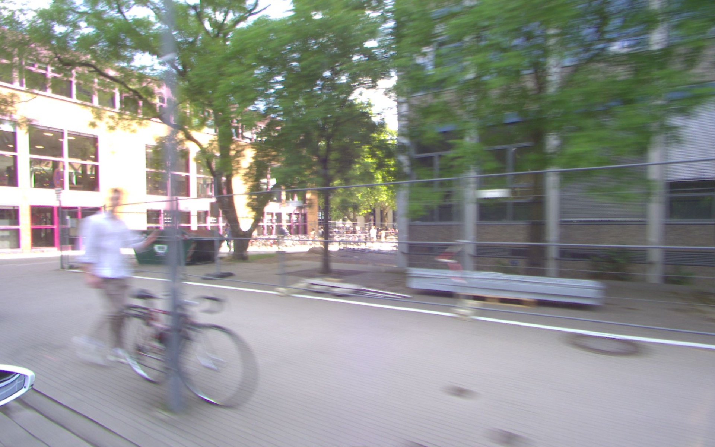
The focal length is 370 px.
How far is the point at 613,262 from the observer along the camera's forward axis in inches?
442

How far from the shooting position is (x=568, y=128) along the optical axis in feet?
17.0

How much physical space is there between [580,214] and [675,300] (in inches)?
221

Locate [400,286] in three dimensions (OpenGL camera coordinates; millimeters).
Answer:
(923, -1160, -7913)

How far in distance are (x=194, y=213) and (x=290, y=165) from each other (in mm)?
26193

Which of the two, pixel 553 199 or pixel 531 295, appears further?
pixel 553 199

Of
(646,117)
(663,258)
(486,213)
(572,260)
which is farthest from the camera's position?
(486,213)

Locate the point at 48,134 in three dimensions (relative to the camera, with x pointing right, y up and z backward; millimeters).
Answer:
(-20693, 6164, -24450)

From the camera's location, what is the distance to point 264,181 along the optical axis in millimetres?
8846

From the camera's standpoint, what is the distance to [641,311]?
5.53 metres

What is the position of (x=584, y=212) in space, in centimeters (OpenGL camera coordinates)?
(726, 54, -1172)

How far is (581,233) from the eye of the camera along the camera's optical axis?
38.6 feet

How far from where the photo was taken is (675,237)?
10527mm

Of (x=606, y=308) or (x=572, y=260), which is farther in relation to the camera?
(x=572, y=260)

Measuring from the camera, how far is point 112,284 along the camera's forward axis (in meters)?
3.88

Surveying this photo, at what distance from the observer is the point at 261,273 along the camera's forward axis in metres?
10.0

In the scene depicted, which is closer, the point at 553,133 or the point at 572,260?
the point at 553,133

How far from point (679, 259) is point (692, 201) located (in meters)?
1.74

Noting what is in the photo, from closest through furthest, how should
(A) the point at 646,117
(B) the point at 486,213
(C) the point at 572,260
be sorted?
(A) the point at 646,117
(C) the point at 572,260
(B) the point at 486,213

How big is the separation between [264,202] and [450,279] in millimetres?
4553

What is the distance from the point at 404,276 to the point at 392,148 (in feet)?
11.8

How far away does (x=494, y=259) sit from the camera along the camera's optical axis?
13.1m

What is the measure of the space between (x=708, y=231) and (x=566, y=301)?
805cm
